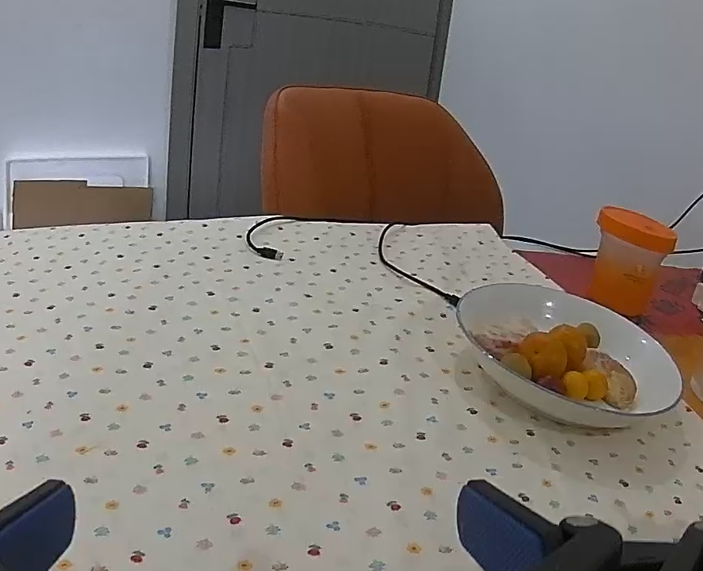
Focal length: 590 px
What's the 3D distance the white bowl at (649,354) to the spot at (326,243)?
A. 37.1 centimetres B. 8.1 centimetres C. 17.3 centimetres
A. 37.1 centimetres
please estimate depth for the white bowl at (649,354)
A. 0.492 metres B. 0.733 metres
A. 0.492 metres
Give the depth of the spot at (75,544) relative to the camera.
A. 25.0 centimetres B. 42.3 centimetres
A. 25.0 centimetres
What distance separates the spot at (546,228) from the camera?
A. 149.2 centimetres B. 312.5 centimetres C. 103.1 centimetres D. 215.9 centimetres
A. 149.2 centimetres
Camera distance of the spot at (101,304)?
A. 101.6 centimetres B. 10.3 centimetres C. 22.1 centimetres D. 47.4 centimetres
D. 47.4 centimetres
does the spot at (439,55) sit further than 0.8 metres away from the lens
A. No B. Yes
B. Yes
